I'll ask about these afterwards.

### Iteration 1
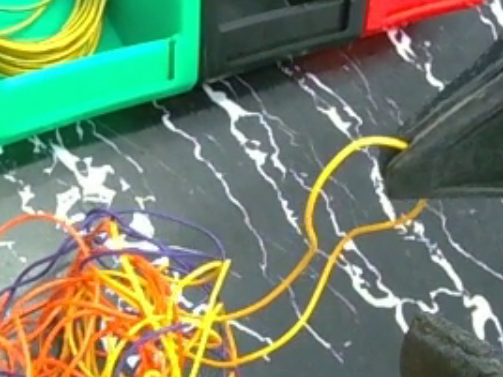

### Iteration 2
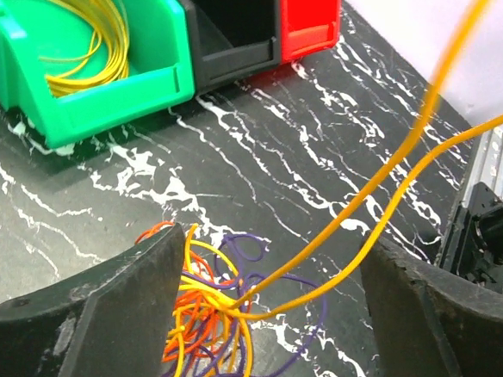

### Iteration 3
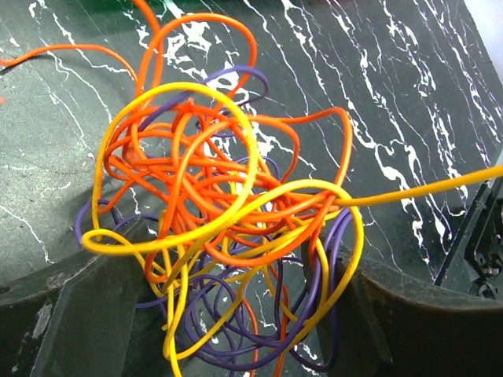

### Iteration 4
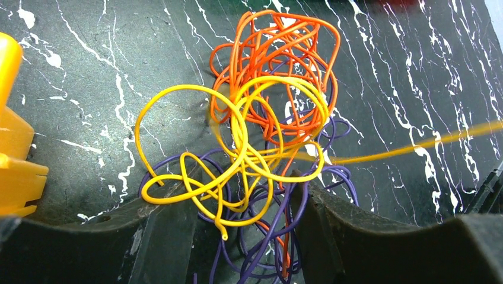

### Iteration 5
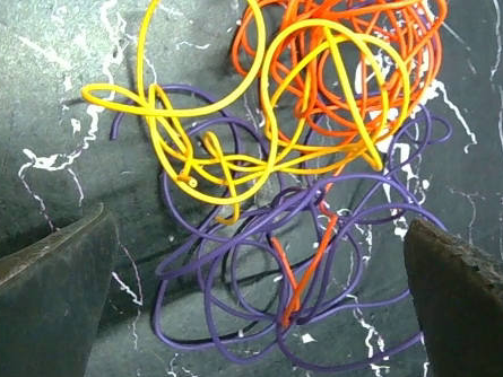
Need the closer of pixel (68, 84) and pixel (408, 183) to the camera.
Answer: Pixel (68, 84)
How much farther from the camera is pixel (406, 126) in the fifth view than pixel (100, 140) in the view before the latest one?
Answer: 11 cm
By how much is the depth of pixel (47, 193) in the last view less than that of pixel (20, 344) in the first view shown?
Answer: 16 cm
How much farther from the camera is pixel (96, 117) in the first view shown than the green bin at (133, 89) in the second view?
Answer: 14 cm
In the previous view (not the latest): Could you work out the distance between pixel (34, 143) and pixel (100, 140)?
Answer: Roughly 3 cm
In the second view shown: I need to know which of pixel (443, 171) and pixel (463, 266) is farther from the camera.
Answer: Pixel (443, 171)
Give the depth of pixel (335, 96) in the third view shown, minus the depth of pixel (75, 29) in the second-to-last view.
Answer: 15 cm
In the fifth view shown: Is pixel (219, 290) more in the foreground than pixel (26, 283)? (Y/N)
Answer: N
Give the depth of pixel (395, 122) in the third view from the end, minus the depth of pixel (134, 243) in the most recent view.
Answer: 15 cm
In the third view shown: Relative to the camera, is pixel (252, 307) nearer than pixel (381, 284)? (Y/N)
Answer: N
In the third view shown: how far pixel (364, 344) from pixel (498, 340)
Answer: Roughly 4 cm
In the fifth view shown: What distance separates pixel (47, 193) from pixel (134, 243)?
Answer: Roughly 4 cm
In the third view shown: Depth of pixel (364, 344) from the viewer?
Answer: Roughly 8 cm
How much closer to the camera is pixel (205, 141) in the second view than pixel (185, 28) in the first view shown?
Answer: 6 cm
